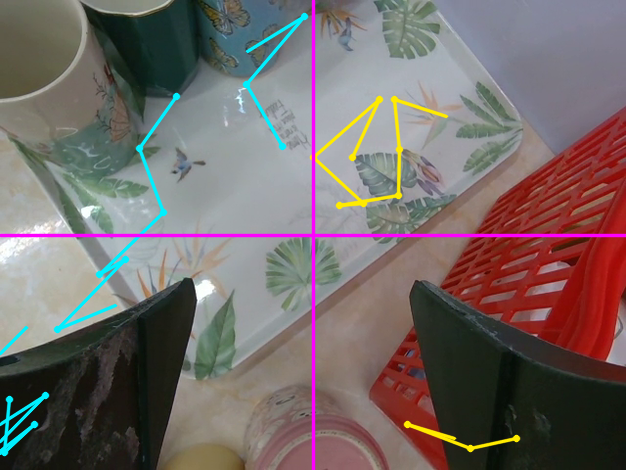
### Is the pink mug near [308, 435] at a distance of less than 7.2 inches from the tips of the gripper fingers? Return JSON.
{"value": true}

